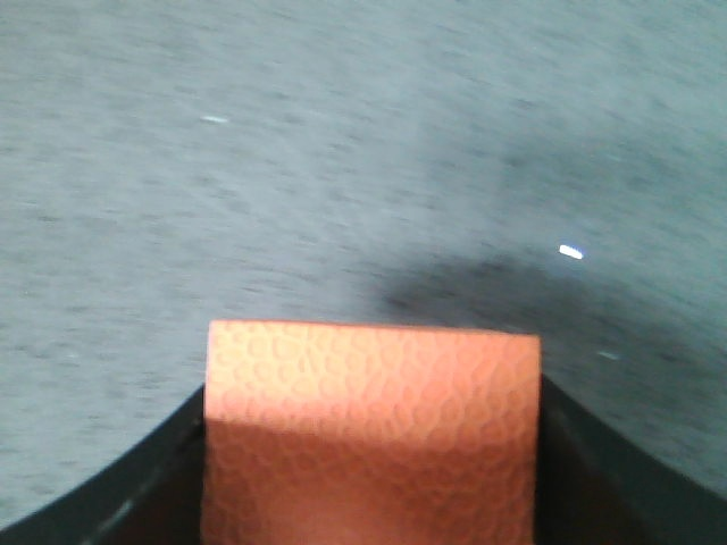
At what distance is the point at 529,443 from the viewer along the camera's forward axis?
0.310 feet

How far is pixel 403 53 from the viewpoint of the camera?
22.9cm

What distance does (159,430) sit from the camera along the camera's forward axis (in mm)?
91

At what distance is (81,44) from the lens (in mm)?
251

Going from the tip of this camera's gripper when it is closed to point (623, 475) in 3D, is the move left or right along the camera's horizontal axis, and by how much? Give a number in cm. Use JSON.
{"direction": "right", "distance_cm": 3.2}

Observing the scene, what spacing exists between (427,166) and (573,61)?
6.9cm

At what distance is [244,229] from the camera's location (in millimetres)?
226

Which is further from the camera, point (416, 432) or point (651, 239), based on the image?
point (651, 239)

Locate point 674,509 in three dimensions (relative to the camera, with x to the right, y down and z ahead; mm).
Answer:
(37, 29, 66)

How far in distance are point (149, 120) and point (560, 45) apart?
171mm

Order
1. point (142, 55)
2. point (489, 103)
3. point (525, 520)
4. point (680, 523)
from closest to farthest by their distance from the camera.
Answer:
point (680, 523)
point (525, 520)
point (489, 103)
point (142, 55)

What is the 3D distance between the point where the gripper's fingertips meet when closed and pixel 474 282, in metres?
0.104

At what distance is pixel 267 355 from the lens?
0.097 meters

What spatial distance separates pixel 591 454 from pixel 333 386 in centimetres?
4.1

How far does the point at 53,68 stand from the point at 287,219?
130mm

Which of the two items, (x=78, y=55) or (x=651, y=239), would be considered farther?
(x=78, y=55)

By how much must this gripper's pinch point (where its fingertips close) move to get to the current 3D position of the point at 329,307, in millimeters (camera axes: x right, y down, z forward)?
(-15, -13, 99)

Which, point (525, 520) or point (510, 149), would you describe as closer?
point (525, 520)

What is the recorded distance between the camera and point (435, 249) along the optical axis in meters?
0.214

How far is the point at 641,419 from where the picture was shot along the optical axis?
0.638 ft

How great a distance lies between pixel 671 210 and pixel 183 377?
194 millimetres

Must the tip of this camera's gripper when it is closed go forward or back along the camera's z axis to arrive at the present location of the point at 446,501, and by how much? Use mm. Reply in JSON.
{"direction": "back", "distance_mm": 24}

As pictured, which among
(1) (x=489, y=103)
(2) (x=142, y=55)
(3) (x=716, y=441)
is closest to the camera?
(3) (x=716, y=441)

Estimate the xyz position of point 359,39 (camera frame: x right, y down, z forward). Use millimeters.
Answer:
(0, -91, 233)

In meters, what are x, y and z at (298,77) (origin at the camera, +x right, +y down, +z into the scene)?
(-0.026, -0.076, 0.234)

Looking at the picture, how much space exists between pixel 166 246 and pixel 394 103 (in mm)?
110

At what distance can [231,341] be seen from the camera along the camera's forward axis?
0.322ft
